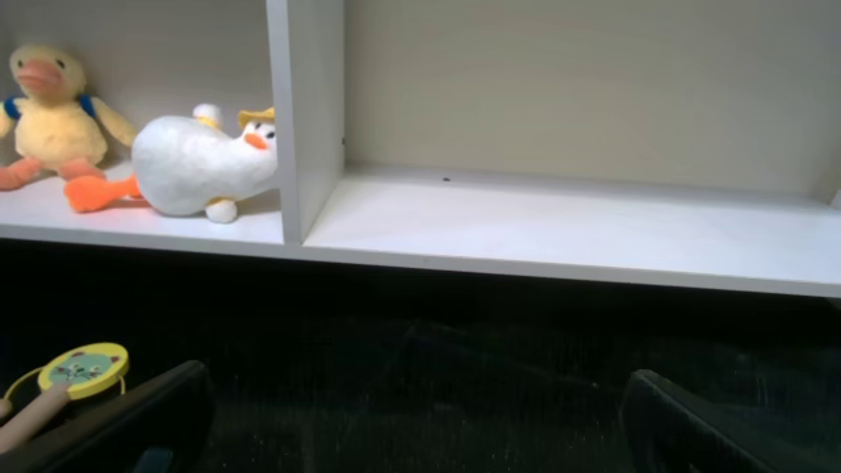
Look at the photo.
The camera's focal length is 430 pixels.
Input: If the image were flipped left-to-right, on which side of the yellow plush duck seen at (59, 139) would the white plush duck seen at (203, 170) be, right or left?
Options: left | right
Output: left
Input: If the wrist camera were rolled a half turn about its viewing axis before the shot, which side of the yellow plush duck seen at (59, 139) would the white plush duck seen at (203, 170) appear on, left or right?
Options: right | left
Output: left
